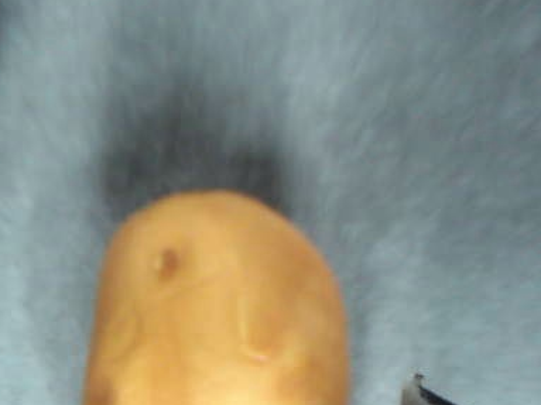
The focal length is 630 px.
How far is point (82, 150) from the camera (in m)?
0.18
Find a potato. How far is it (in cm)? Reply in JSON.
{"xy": [216, 388], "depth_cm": 12.6}
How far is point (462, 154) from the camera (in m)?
0.17
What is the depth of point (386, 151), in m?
0.17
